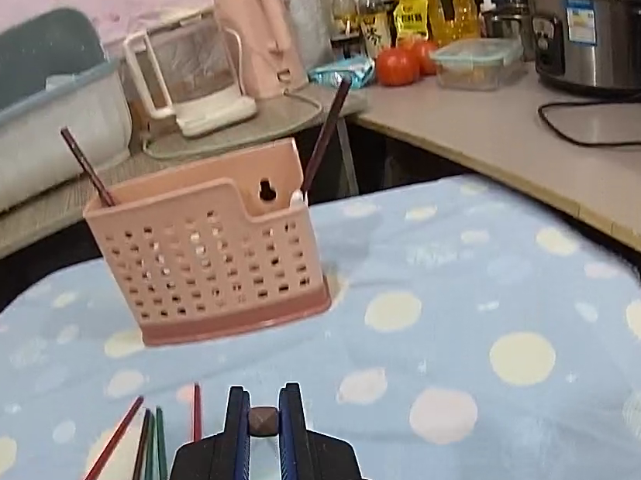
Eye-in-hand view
Does the pink slotted utensil holder at (205, 248) measure under 10 centimeters across? (Y/N)
N
Which way sideways should the pink slotted utensil holder at (205, 248) move so that it sits halfway across the photo horizontally?
right
